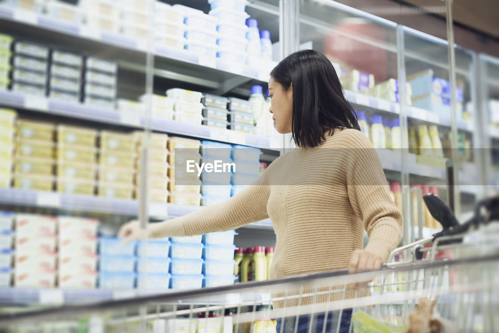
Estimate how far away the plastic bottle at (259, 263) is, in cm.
248.4
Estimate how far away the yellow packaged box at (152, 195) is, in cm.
205.3
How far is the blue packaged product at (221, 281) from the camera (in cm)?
232.4
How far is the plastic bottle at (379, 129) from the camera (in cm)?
302.0
